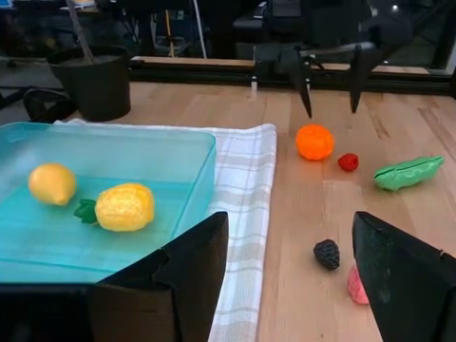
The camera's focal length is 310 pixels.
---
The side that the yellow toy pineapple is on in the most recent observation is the left.
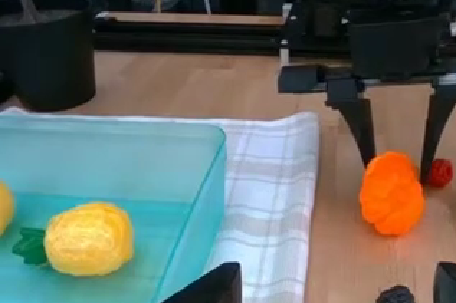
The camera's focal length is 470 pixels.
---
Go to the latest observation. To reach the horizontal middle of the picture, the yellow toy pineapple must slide right.
